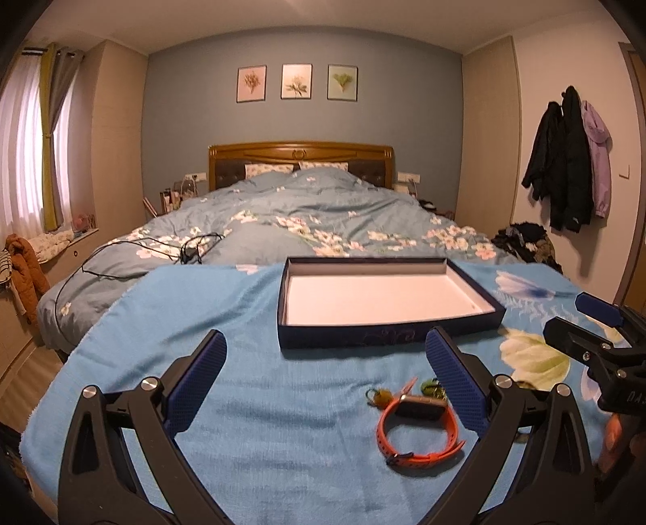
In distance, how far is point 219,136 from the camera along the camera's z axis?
211.1 cm

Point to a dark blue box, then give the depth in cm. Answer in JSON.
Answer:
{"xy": [388, 337], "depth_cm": 25.8}

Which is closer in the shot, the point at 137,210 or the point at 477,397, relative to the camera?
the point at 477,397

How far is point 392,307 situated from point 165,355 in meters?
0.29

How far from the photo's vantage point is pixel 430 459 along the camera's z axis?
12.2cm

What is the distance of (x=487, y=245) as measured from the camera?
2.715 feet

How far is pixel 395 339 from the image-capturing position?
0.855 ft

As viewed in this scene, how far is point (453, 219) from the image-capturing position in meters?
2.62

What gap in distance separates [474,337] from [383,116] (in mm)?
2460

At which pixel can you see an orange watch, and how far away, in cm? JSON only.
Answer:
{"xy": [420, 428], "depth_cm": 16.1}

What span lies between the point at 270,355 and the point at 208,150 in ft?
8.25

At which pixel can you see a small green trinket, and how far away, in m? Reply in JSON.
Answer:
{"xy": [430, 389], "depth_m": 0.195}

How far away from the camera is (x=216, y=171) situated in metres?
2.17

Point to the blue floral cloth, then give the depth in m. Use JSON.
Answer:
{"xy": [250, 396], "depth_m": 0.188}

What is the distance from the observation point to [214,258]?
1.901 ft

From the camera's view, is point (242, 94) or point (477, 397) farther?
point (242, 94)

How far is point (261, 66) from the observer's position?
72.84 inches

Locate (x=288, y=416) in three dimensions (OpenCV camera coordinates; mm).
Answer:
(-30, 128, 173)

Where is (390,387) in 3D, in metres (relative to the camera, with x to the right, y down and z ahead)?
(0.061, 0.119, 0.207)

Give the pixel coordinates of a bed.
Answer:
[307,210]

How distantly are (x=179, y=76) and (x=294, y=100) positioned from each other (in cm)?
136.3

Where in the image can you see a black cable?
(190, 254)

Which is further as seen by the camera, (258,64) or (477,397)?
(258,64)
